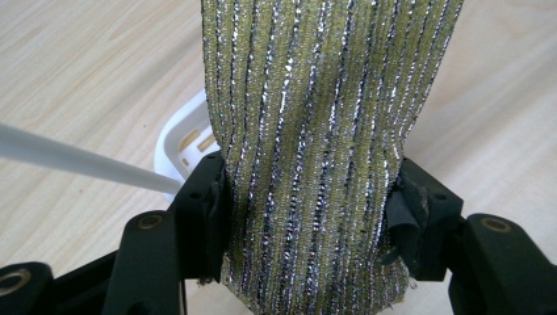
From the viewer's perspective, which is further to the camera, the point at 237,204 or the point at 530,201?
the point at 530,201

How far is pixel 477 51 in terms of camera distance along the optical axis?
6.25 inches

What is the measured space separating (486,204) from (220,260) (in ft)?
0.436

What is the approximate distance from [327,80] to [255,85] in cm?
1.8

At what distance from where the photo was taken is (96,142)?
0.616ft

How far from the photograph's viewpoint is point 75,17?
21.7cm

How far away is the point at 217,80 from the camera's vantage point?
7.9 centimetres

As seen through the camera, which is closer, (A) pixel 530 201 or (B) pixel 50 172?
(A) pixel 530 201

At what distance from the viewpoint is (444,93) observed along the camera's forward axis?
0.512 feet

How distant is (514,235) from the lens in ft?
0.207

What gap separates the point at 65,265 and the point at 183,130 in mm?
112

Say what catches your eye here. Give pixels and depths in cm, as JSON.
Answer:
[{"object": "cloth", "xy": [315, 131], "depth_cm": 7.3}]

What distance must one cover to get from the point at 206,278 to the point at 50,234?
159 millimetres

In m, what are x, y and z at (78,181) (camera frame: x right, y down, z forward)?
(-0.130, 0.016, 0.183)

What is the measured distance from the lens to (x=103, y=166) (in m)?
0.095

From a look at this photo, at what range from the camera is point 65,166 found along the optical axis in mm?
82

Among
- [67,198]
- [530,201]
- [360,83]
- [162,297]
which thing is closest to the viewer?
[162,297]

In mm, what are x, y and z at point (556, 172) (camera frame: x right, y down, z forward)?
(136, 7, 138)
